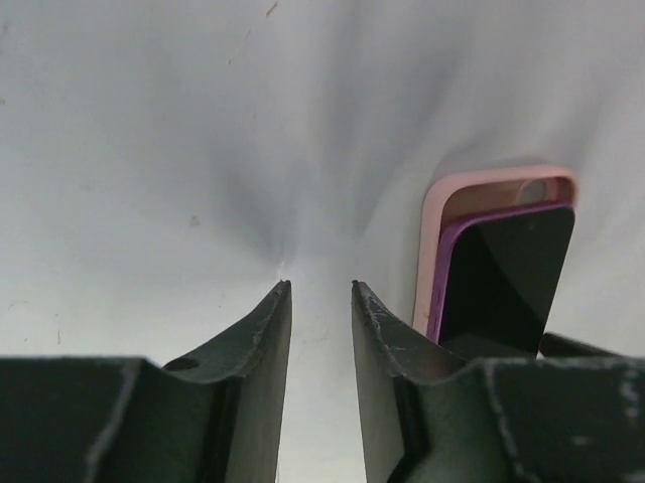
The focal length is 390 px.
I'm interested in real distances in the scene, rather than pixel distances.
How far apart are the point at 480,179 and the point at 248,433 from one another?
14.0cm

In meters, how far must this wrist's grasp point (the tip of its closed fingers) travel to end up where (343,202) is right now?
0.034

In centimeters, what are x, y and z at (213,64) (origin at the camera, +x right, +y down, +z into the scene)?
(-3.4, -5.4, 11.8)

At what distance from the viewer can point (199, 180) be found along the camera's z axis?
132mm

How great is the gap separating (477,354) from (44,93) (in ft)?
0.670

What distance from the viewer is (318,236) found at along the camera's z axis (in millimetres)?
156

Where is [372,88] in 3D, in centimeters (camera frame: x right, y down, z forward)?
(1.7, -5.4, 13.7)

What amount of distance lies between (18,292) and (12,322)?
1.2 centimetres

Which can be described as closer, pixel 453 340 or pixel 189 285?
pixel 189 285

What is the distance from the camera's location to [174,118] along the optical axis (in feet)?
0.398

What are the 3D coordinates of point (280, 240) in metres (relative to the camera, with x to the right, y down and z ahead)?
(-0.017, -0.001, 0.151)

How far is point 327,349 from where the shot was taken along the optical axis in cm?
18.1

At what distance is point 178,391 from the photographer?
4.3 cm

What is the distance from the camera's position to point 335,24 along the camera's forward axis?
0.125m

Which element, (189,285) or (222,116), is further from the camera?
(189,285)

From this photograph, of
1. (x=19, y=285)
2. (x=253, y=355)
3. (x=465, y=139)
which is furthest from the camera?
(x=465, y=139)

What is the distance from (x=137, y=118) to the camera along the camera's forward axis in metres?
0.118

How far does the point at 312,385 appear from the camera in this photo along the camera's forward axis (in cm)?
18.8

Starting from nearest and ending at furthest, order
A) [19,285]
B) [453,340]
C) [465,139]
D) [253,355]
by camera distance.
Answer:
[253,355], [19,285], [465,139], [453,340]

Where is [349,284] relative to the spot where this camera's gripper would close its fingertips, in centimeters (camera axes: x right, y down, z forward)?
(1.2, 0.0, 2.1)

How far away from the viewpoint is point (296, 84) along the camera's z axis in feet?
0.422

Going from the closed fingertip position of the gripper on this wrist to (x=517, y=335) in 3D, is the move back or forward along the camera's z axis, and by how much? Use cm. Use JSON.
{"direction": "forward", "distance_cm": 5.4}

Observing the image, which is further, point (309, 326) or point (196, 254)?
point (309, 326)

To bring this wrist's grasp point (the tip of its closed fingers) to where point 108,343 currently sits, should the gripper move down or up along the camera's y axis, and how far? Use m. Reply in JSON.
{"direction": "down", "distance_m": 0.020}

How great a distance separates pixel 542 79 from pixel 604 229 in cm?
10.1

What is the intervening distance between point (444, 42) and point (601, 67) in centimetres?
7.7

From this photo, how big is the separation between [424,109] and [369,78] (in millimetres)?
26
